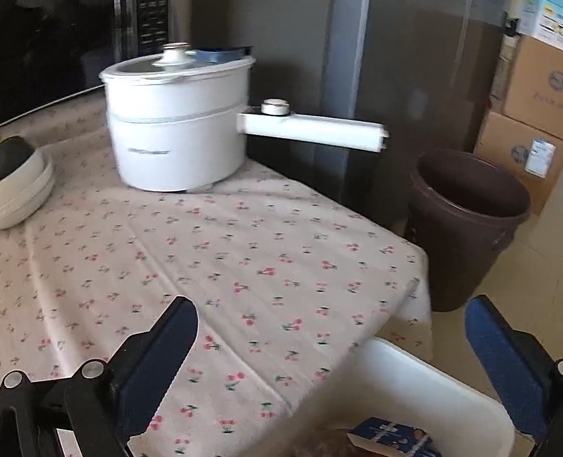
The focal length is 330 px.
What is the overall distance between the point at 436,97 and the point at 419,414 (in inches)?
26.59

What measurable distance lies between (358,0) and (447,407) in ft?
1.846

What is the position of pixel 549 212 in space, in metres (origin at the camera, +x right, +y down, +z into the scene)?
(1.018, -0.048, 0.964)

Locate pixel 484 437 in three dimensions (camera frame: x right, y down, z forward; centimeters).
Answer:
(21.6, 24.6, 26.6)

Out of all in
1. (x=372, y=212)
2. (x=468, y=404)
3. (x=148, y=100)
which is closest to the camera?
(x=468, y=404)

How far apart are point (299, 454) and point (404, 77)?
0.656 metres

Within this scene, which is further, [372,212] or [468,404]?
[372,212]

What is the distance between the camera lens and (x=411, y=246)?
0.387 meters

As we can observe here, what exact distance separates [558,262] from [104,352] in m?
1.126

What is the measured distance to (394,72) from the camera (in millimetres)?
521

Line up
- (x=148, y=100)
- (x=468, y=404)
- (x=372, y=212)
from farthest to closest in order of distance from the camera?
(x=372, y=212)
(x=148, y=100)
(x=468, y=404)

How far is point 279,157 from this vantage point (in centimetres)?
69.6

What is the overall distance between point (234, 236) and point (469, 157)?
0.552m

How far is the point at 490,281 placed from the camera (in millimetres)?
727

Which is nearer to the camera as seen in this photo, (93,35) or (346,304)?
(346,304)

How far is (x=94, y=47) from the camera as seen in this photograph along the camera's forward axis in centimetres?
45.7

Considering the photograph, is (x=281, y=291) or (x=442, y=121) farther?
(x=442, y=121)

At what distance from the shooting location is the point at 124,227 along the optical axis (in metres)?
0.403

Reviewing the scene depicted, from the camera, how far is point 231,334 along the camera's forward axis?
284 millimetres

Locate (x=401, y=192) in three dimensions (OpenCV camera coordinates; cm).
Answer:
(30.2, -9.2, 79.7)

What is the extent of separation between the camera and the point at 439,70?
629 millimetres

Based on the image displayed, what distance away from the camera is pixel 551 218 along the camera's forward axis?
93.5 centimetres

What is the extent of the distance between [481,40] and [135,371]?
103.9cm
